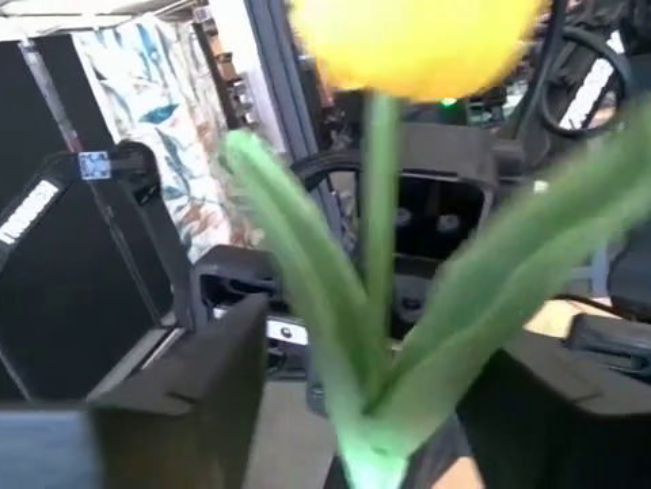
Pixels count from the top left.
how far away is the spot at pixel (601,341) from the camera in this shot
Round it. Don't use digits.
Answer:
sixteen centimetres
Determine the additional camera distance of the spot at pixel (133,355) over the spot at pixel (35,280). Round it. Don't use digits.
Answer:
fifty-six centimetres
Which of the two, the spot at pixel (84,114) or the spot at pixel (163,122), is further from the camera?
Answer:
the spot at pixel (163,122)
